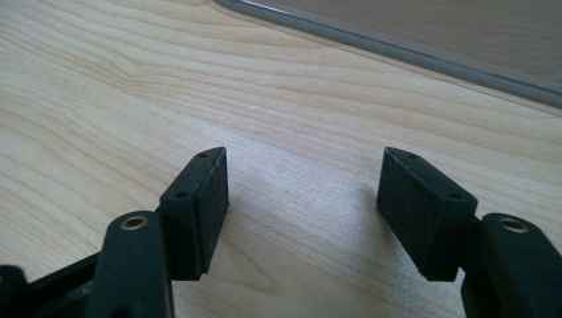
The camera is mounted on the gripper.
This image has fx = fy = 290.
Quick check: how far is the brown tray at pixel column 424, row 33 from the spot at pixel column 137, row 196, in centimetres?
Estimated: 15.9 centimetres.
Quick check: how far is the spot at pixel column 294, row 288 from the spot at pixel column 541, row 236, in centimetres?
Estimated: 6.5 centimetres.
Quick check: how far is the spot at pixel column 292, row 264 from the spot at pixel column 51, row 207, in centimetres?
Estimated: 9.3 centimetres.
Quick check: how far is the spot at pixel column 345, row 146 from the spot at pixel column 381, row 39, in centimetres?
Estimated: 7.0 centimetres.
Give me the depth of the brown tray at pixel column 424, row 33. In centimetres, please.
Approximately 15.1 centimetres.
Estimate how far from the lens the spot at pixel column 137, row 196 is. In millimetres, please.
It's roughly 110 millimetres from the lens.
